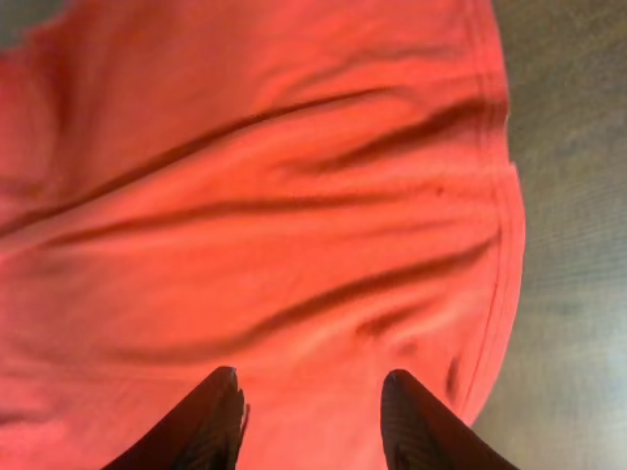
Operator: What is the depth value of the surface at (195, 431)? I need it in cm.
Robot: approximately 6.3 centimeters
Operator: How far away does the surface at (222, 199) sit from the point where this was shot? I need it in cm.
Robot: approximately 30.8 centimeters
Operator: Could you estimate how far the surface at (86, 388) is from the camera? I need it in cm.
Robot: approximately 39.1 centimeters
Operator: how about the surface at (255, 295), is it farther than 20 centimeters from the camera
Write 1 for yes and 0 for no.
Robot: 1
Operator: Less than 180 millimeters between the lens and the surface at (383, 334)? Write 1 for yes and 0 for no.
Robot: 0
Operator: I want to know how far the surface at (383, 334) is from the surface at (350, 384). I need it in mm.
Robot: approximately 46 millimeters
